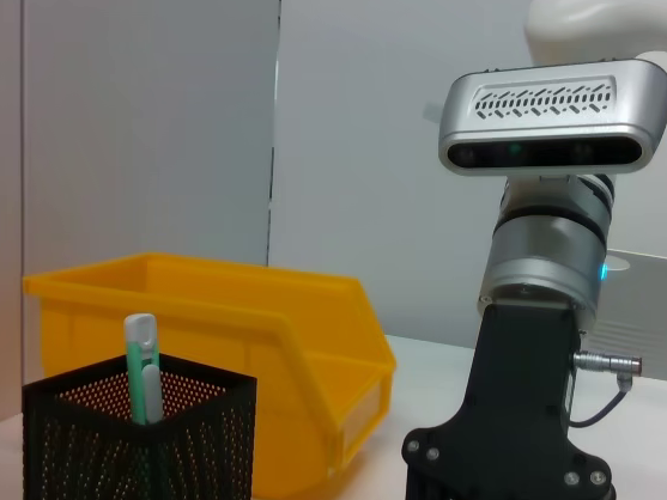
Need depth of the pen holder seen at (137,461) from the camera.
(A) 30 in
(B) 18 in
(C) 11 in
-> C
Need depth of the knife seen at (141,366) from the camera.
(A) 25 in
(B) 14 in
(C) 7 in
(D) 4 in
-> B
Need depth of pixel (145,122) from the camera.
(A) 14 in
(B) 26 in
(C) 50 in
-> B
